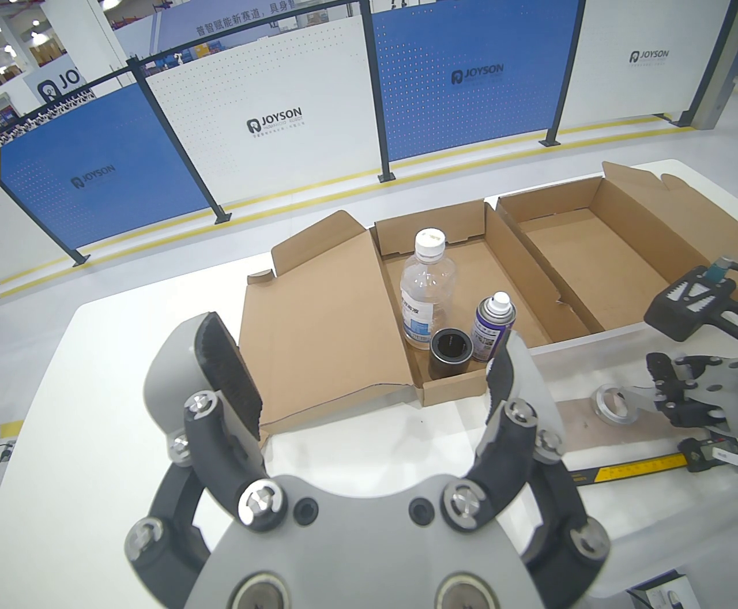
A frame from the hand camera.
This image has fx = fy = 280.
- sensor-to-digital caliper @ (634, 467) distance (inches): 10.8
- Euclidean the digital caliper @ (634, 467)–the spot at pixel (614, 433) (inches): 1.6
- spatial distance the spot at pixel (404, 139) to the spot at pixel (358, 282) (inches): 88.2
- depth to the spot at pixel (614, 433) (inches): 12.0
- the spot at pixel (358, 282) camera distance (inches): 17.2
- less depth (the spot at pixel (443, 200) vs the spot at pixel (244, 318)): spot at pixel (244, 318)
